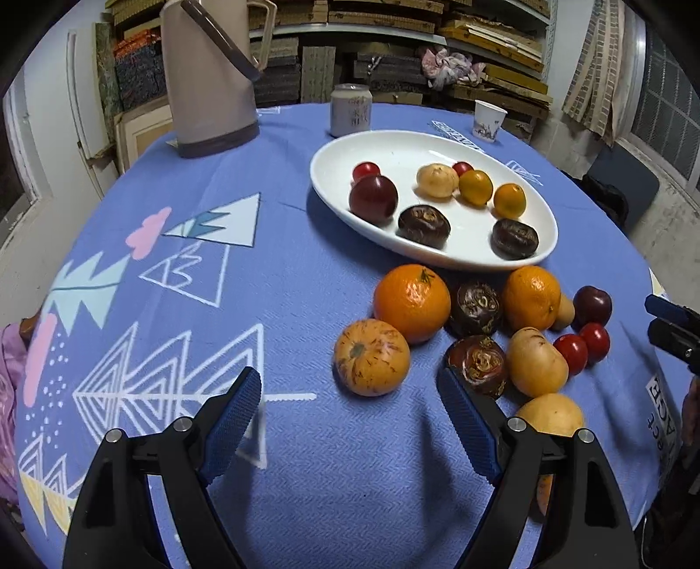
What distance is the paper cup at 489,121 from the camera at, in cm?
41.2 cm
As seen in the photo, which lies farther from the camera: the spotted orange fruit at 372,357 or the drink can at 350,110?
the drink can
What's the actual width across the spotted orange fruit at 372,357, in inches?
1.4 in
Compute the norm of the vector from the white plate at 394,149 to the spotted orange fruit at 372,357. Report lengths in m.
0.296 m
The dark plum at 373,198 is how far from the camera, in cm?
19.6 cm
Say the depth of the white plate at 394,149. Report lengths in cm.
31.2 cm
